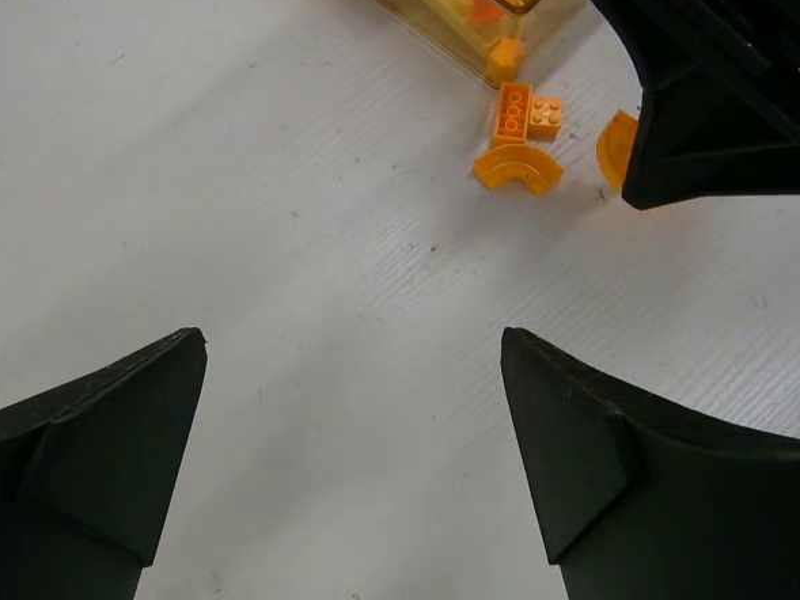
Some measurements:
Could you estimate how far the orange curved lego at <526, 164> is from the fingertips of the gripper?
My estimate: 16.0cm.

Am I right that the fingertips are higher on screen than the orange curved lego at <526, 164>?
No.

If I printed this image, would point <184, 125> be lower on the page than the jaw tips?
No.

